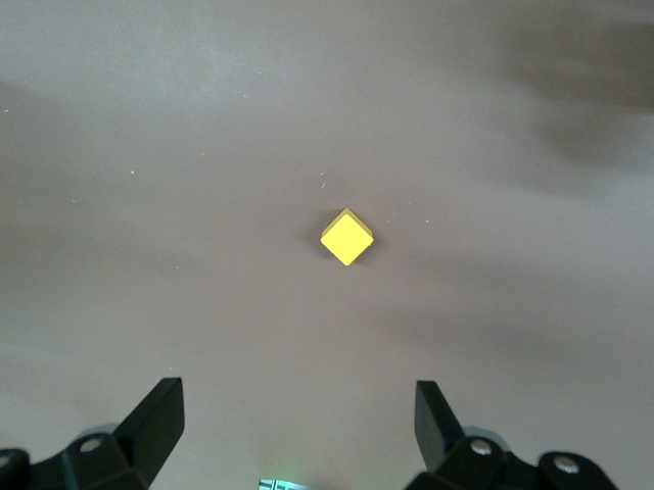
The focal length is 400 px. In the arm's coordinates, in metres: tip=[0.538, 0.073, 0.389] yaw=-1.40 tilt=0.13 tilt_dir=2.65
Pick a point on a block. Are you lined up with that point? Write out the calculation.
Block: at (347, 237)
Going straight down, the gripper lands at: (340, 233)
Offset right in the picture ≈ 0.009 m
Offset up in the picture ≈ -0.005 m
Picture right, in the arm's axes = (cos(yaw), sin(yaw)) = (cos(-1.40), sin(-1.40)) = (0.170, -0.985)
Picture up, in the arm's axes = (-sin(yaw), cos(yaw)) = (0.985, 0.170)
Move = offset right × picture right + offset up × picture up = 0.009 × (0.170, -0.985) + (-0.005) × (0.985, 0.170) = (-0.003, -0.010) m
Target = tip + move = (0.538, 0.073) + (-0.003, -0.010) = (0.535, 0.063) m
Length of the move = √((-0.003)² + (-0.010)²) = 0.010 m
Lined up (within 0.02 m)? 0.010 < 0.02, so yes
